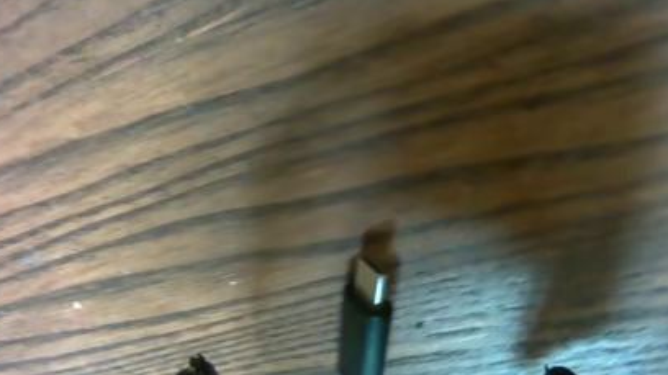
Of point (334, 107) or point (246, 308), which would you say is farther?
point (246, 308)

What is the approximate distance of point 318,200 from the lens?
10.6cm

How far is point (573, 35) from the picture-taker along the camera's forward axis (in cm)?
8.3

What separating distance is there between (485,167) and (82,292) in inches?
3.88

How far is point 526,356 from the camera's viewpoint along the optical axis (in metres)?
0.105

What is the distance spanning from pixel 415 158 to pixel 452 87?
1.5 centimetres

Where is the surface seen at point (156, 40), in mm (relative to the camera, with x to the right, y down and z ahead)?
(-33, -28, 105)

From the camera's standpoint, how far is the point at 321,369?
0.394ft

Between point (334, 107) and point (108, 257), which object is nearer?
point (334, 107)

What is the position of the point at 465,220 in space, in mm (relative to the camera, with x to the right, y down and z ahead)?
(25, 6, 99)

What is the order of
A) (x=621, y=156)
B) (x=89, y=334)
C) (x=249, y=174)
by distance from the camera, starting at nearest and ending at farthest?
(x=621, y=156), (x=249, y=174), (x=89, y=334)

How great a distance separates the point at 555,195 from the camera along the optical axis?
0.303ft

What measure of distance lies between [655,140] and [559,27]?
2.5cm

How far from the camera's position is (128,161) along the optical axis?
116 millimetres

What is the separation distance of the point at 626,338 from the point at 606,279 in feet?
0.045

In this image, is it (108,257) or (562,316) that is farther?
(108,257)

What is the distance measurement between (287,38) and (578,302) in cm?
7.4

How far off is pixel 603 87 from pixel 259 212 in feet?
0.226

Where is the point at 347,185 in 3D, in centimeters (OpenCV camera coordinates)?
(0.3, 0.0, 10.4)

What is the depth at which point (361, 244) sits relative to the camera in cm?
10.7

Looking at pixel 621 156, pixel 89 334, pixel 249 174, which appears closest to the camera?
pixel 621 156

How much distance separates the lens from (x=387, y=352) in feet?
0.373

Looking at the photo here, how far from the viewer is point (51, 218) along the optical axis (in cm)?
12.7
